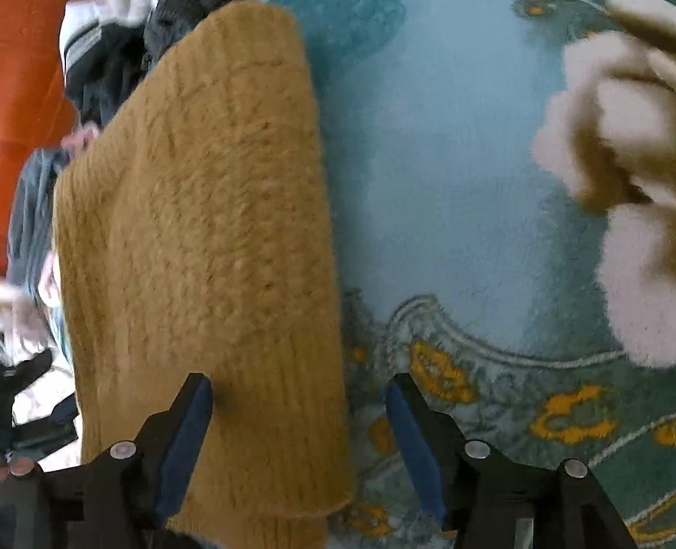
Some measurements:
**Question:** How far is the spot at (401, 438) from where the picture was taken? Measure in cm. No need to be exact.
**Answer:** 10 centimetres.

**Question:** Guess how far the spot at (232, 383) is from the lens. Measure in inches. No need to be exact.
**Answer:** 5 inches.

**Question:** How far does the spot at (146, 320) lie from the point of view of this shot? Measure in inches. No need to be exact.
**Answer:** 6 inches.

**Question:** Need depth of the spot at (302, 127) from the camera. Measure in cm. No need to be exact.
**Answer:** 14 centimetres.

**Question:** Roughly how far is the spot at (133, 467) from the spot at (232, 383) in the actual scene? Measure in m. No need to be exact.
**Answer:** 0.06 metres.

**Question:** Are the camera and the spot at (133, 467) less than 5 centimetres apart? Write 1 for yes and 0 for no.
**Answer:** 0

